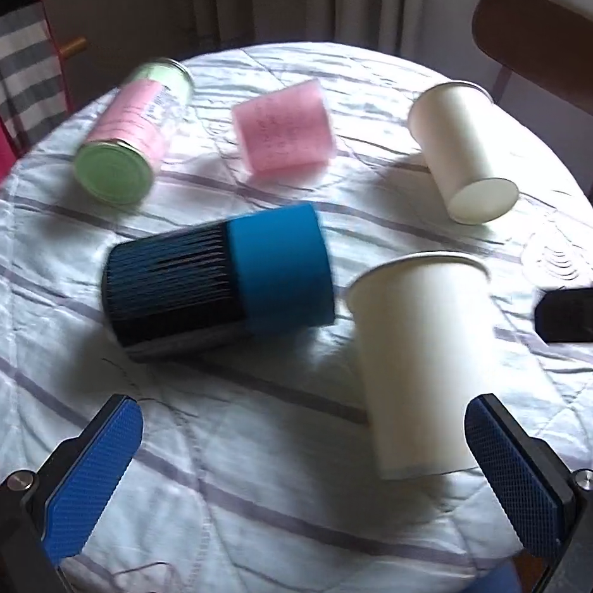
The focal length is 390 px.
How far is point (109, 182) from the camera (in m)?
0.252
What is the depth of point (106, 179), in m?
0.249
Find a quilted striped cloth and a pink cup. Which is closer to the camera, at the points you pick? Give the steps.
Quilted striped cloth: at (40, 106), depth ≈ 75.1 cm
Pink cup: at (283, 130), depth ≈ 24.9 cm
Compare the depths: 24.9 < 75.1
Closer to the camera: pink cup
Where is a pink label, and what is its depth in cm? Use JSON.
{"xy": [142, 115], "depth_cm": 24.4}
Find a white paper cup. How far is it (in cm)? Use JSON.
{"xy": [448, 118], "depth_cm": 23.2}
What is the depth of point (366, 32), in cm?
74.8
